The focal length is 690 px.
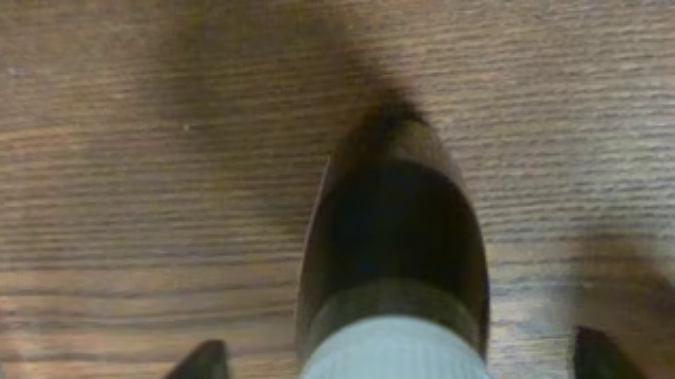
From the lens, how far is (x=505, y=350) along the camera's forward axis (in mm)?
198

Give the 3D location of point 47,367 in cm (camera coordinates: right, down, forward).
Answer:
(-8.3, 5.0, 20.7)

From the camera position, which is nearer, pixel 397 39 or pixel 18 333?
pixel 397 39

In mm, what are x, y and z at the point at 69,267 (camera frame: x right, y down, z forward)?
(-74, 21, 198)

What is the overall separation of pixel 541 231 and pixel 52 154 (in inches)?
5.27

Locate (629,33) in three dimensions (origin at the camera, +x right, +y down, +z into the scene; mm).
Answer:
(75, -40, 171)

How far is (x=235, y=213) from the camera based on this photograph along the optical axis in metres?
0.191

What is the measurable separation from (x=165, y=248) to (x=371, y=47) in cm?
7.9

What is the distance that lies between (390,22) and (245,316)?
3.58 inches

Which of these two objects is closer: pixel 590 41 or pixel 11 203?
pixel 590 41

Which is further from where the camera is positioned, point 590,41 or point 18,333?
point 18,333

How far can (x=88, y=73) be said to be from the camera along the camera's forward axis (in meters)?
0.183

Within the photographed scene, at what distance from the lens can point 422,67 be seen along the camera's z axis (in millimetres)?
177

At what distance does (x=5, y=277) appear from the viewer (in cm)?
20.0

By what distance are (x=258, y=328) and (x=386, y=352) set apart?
0.120m

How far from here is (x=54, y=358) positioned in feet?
0.678

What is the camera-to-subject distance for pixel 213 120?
0.604 ft

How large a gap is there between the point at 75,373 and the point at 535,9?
164 mm

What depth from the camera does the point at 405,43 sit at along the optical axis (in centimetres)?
17.5

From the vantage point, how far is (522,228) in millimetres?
187

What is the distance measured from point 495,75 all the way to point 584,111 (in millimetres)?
26
